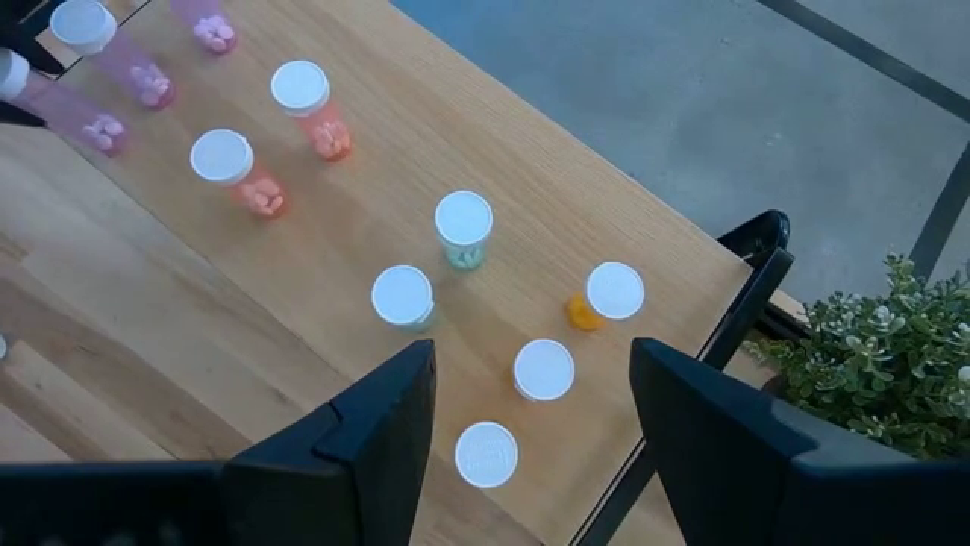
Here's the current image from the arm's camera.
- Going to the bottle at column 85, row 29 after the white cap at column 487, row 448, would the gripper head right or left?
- Left.
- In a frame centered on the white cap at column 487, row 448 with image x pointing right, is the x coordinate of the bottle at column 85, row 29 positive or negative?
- Negative.
